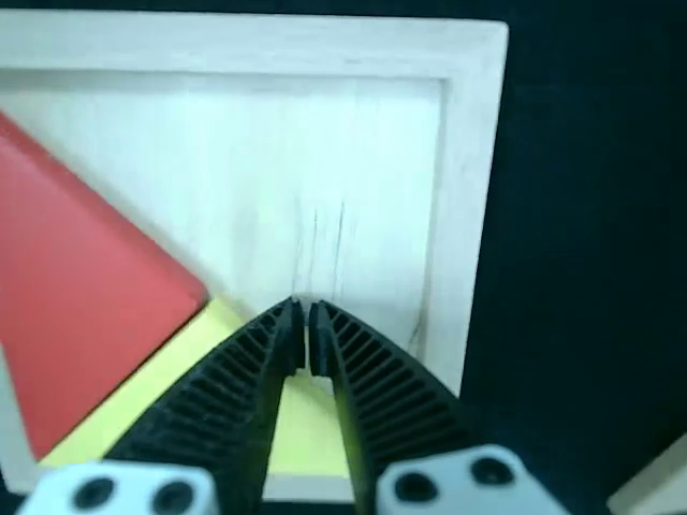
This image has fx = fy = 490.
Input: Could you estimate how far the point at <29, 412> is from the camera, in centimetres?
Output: 13.3 centimetres
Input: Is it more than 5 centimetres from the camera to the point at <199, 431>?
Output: yes
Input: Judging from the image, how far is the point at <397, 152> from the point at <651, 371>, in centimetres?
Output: 9.3 centimetres
